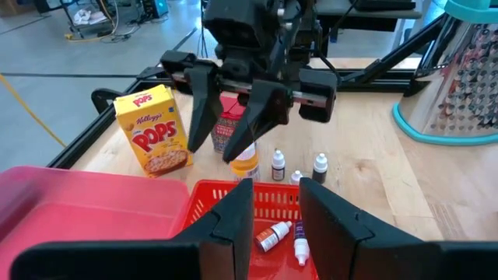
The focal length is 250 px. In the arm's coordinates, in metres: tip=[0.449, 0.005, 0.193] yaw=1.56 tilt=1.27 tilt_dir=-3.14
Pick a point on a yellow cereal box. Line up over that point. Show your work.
Yellow cereal box: pixel (148, 113)
Going straight down, the gripper lands: below the picture
Gap right in the picture ≈ -0.144 m
Gap up in the picture ≈ 0.196 m
Picture right, in the arm's axes = (cos(yaw), sin(yaw)) = (cos(1.56), sin(1.56)) = (0.011, 1.000)
Picture up, in the arm's axes = (-sin(yaw), cos(yaw)) = (-1.000, 0.011)
Move = gap right × picture right + gap up × picture up = -0.144 × (0.011, 1.000) + 0.196 × (-1.000, 0.011) = (-0.198, -0.142) m
New position = tip + move = (0.449, 0.005) + (-0.198, -0.142) = (0.251, -0.137) m
Length of the move = √((-0.198)² + (-0.142)²) = 0.244 m
Lined up before moving (within 0.02 m)? 0.244 ≥ 0.02, so no
